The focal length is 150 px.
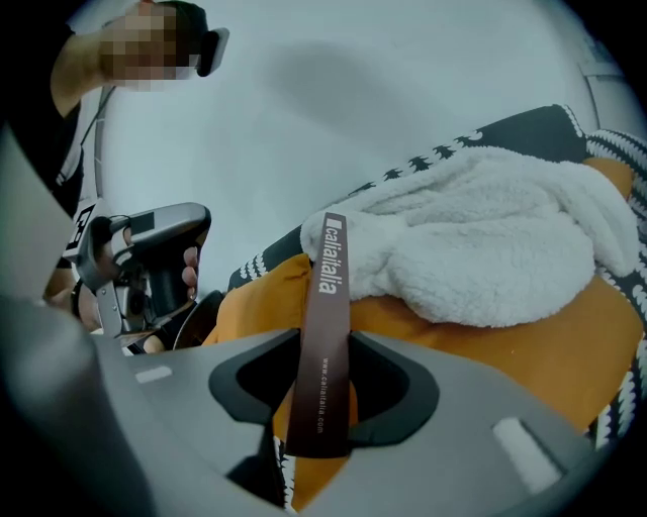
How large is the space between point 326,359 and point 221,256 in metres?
0.735

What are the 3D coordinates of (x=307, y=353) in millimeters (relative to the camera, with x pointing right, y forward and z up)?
(-12, 89, -65)

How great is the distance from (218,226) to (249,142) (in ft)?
1.165

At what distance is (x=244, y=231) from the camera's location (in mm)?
533

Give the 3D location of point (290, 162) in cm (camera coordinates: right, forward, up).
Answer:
(-9.7, 37.7, 25.0)

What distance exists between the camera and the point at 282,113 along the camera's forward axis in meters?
0.309

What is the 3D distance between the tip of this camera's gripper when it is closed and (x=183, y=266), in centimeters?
14.4

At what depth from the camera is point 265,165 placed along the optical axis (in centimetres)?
39.3

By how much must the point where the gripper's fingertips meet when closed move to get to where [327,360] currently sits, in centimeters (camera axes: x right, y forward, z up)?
(0.7, -1.9, -1.6)

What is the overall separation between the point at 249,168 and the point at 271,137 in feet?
0.384

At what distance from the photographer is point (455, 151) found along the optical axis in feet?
0.785

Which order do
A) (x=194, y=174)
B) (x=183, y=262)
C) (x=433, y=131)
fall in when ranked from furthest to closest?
(x=194, y=174), (x=433, y=131), (x=183, y=262)

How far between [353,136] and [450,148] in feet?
0.754

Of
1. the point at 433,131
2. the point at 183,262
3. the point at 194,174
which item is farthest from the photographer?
the point at 194,174

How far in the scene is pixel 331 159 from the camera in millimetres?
353

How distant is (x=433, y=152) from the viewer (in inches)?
10.94

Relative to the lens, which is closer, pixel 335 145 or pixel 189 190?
pixel 335 145

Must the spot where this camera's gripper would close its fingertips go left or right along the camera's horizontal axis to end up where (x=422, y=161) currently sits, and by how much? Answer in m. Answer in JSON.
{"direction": "right", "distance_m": 0.225}

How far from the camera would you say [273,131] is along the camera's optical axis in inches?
13.35

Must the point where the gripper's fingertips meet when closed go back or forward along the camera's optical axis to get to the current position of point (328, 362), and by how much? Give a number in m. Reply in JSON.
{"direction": "back", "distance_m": 0.019}

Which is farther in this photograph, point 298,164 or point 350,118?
point 298,164

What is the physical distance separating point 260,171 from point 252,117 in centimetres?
16.1

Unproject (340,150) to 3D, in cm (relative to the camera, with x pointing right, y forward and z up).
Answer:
(3.4, 33.8, 25.4)

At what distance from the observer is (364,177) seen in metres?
0.358

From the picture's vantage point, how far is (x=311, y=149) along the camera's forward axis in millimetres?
350

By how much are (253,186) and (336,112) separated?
0.318 metres

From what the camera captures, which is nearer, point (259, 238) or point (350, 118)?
point (350, 118)
